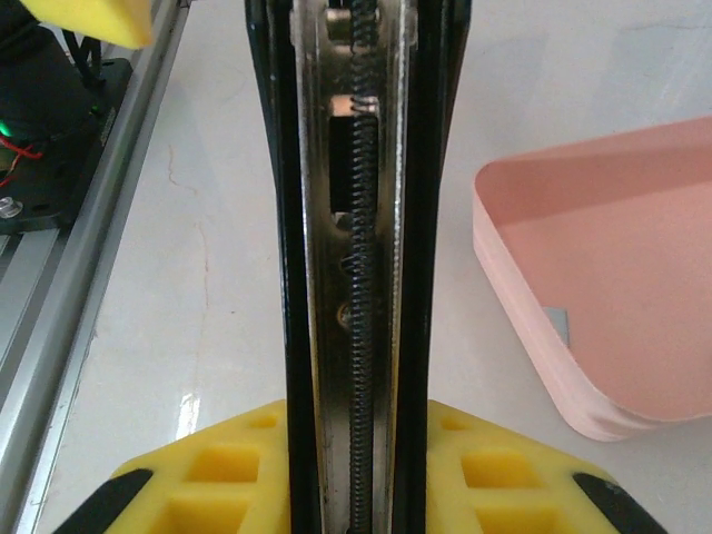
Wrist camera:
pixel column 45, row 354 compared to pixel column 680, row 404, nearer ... Pixel column 680, row 404.
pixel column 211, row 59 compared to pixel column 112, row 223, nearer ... Pixel column 112, row 223.
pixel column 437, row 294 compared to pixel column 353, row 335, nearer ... Pixel column 353, row 335.
